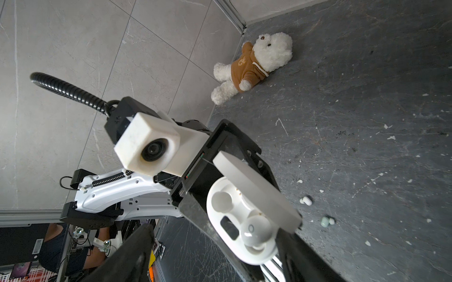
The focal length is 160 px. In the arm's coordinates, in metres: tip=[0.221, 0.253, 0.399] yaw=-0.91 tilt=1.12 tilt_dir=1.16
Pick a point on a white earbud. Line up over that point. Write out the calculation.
White earbud: pixel (256, 226)
Going straight down, the gripper lands at: (236, 230)
Error right in the image ≈ 0.017 m
Error up in the image ≈ 0.002 m
Image right, in the arm's axes = (cos(yaw), sin(yaw)) = (cos(-0.91), sin(-0.91)) = (0.614, -0.790)
Image up, in the arm's axes = (-sin(yaw), cos(yaw)) = (0.790, 0.614)
Move = error right × image right + error up × image up = 0.017 × (0.614, -0.790) + 0.002 × (0.790, 0.614) = (0.012, -0.012) m
Target = tip + move = (0.221, 0.253) + (0.012, -0.012) = (0.233, 0.241) m
Length of the move = √(0.012² + (-0.012)²) = 0.017 m
Lined up to begin with (within 0.02 m)? 0.017 < 0.02, so yes
